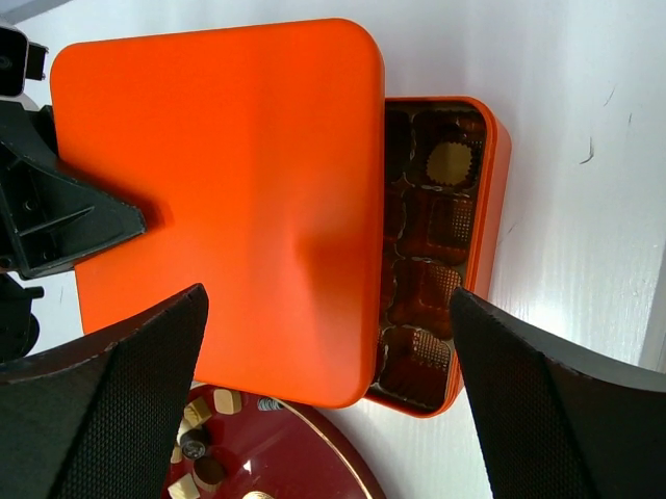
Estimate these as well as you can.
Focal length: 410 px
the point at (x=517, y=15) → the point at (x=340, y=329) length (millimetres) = 219
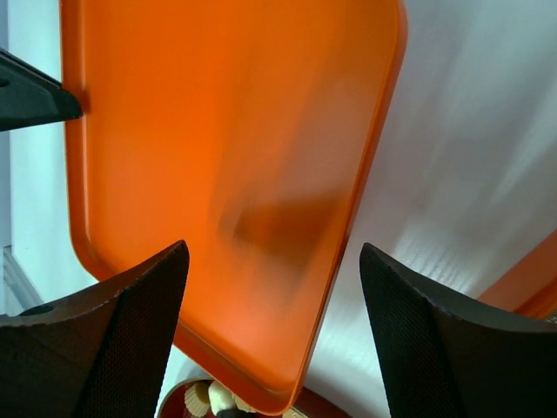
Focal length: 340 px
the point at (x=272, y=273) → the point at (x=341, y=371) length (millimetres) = 100
